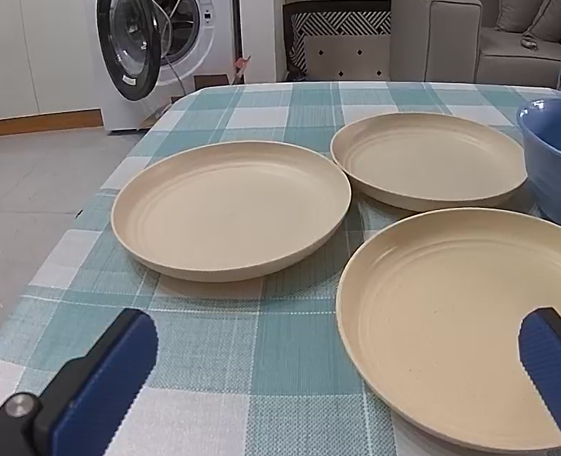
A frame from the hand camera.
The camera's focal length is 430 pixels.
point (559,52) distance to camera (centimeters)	124.4
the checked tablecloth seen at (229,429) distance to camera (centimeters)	20.5
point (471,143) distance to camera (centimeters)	43.4
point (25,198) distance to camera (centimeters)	134.4
